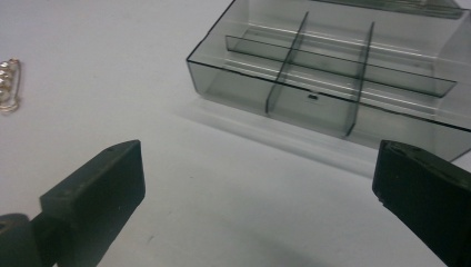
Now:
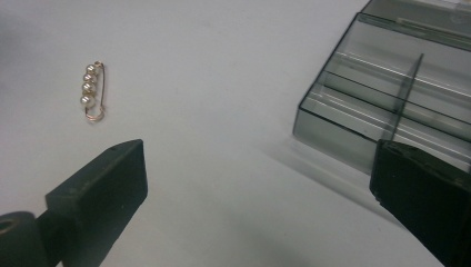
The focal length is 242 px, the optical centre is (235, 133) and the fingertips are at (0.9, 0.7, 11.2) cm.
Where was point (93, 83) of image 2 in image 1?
[7, 78]
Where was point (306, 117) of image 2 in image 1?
[199, 70]
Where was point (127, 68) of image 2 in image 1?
[44, 61]
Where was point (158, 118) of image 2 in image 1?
[74, 101]
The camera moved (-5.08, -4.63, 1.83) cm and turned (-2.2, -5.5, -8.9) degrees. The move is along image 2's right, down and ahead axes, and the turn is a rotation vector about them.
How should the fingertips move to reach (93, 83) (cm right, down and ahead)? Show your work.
Match in image 1: (7, 78)
Lens distortion: small
With the camera's turn undone = (7, 78) rotated by (2.2, 5.5, 8.9) degrees = (56, 42)
Disparity in y = 42 - 83 = -41 px
Pixels from centre = 42 - 133 = -91 px
Depth = (focal length · move down - pixels from centre · move ahead) / disparity = (242 · (-4.63) - (-91) · 1.83) / (-41) = (-1120.46 - (-166.53)) / (-41) = -953.93 / (-41) = 23.3 cm
Right of the camera = (x - centre x) · depth / focal length = (93 - 235) · 23.3 / 242 = -13.7 cm
Down from the camera = (y - centre y) · depth / focal length = (83 - 133) · 23.3 / 242 = -4.8 cm
From the fingertips = (right, down, depth) - fingertips = (-13.7, -4.8, 23.3) - (0.9, 0.7, 11.2) = (-14.6, -5.5, 12.1) cm
Would the fingertips close on that exact spot? no
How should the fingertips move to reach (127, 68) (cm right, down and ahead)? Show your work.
Match in image 1: (44, 61)
Lens distortion: small
With the camera's turn undone = (44, 61) rotated by (2.2, 5.5, 8.9) degrees = (90, 30)
Disparity in y = 30 - 68 = -38 px
Pixels from centre = 30 - 133 = -103 px
Depth = (focal length · move down - pixels from centre · move ahead) / disparity = (242 · (-4.63) - (-103) · 1.83) / (-38) = (-1120.46 - (-188.49)) / (-38) = -931.97 / (-38) = 24.5 cm
Right of the camera = (x - centre x) · depth / focal length = (127 - 235) · 24.5 / 242 = -10.9 cm
Down from the camera = (y - centre y) · depth / focal length = (68 - 133) · 24.5 / 242 = -6.6 cm
From the fingertips = (right, down, depth) - fingertips = (-10.9, -6.6, 24.5) - (0.9, 0.7, 11.2) = (-11.8, -7.3, 13.3) cm
Would the fingertips close on that exact spot? no
